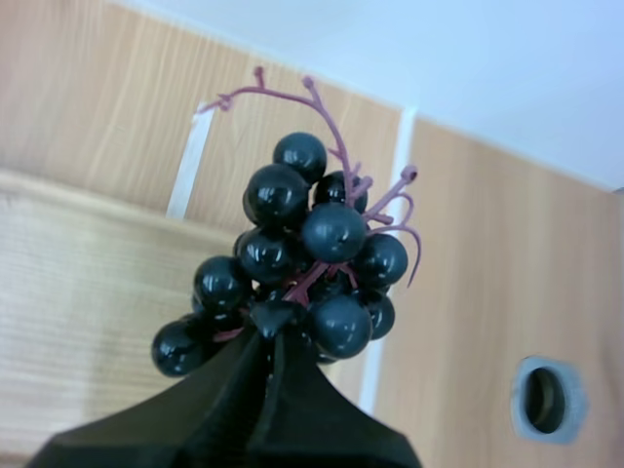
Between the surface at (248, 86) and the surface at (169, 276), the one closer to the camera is the surface at (169, 276).
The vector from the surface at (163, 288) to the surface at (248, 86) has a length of 16.5 cm.
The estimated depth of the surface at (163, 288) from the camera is 24.3 cm.
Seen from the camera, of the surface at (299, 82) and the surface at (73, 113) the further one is the surface at (299, 82).
